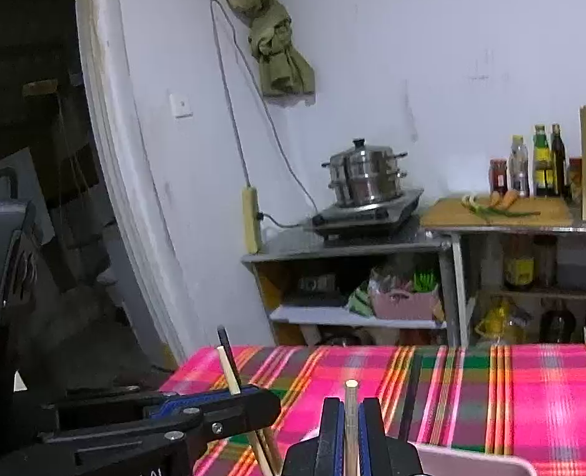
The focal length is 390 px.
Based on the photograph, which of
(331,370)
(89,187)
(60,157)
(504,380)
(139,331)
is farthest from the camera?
(89,187)

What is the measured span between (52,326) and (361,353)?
294.4cm

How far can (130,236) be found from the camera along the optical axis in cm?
122.0

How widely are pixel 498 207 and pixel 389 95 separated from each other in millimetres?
663

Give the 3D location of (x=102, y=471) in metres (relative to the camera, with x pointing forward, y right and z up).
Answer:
(0.081, -0.055, -0.059)

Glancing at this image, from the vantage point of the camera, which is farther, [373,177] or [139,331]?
[139,331]

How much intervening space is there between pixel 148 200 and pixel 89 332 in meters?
2.358

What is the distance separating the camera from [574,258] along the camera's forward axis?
1.083 m

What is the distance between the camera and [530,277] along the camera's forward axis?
1.180 metres

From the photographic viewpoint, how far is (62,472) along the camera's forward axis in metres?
0.075

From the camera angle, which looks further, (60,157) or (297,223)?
(60,157)

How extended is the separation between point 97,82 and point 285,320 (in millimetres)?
1107

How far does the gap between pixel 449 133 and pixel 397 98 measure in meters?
0.245

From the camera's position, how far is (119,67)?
3.469ft

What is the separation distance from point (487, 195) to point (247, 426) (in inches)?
51.69

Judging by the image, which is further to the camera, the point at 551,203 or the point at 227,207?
the point at 227,207

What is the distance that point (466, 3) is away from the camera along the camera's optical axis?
1.149 m

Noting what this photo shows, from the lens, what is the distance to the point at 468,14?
1.162 metres

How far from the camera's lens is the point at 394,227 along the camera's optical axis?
111.9 cm

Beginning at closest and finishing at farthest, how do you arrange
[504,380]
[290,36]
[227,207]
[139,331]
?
[504,380] < [227,207] < [290,36] < [139,331]

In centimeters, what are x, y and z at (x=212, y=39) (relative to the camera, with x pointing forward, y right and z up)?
(130.0, -32.2, 76.0)

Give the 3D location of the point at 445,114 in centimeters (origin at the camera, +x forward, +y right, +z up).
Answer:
(133.1, 55.4, 49.3)

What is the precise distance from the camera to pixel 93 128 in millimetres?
1190
